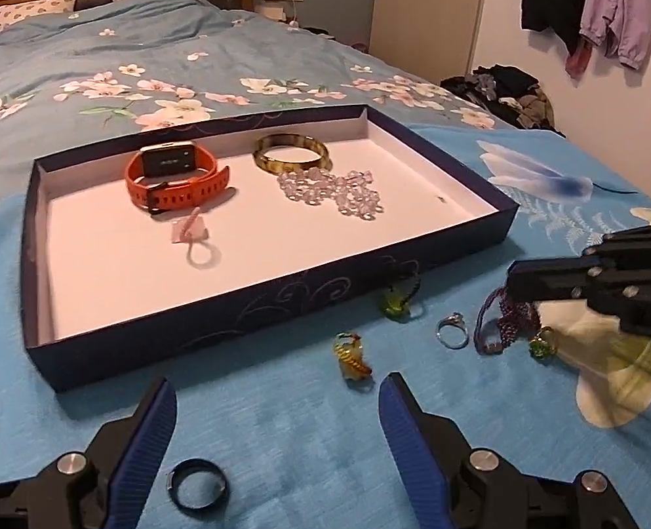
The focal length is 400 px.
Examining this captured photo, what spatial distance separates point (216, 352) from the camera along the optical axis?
0.570 feet

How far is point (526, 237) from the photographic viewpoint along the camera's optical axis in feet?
0.950

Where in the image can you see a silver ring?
(453,330)

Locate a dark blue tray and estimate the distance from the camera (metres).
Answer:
[273, 303], 0.178 metres

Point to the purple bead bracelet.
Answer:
(502, 319)

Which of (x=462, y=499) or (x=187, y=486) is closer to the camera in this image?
(x=462, y=499)

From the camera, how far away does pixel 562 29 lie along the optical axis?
3.847 feet

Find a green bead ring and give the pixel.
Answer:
(543,345)

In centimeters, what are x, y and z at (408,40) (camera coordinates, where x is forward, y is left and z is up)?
(216.3, -53.7, 136.0)

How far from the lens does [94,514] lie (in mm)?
56

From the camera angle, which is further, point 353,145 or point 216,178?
point 353,145

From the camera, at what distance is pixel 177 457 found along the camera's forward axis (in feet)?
0.434

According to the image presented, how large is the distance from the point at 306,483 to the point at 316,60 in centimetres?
111.6

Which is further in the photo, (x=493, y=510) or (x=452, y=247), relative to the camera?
(x=452, y=247)

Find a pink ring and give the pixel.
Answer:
(197, 244)

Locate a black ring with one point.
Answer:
[198, 484]

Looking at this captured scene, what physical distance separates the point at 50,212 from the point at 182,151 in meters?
0.106

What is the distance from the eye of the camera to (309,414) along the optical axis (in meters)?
0.157

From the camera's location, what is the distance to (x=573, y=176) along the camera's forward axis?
0.410 metres

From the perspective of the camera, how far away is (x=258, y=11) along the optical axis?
2.028m

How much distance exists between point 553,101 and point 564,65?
181mm

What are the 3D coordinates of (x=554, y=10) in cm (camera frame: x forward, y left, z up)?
(116.0, -93.5, 99.1)

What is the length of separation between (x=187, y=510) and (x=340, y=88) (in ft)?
2.819
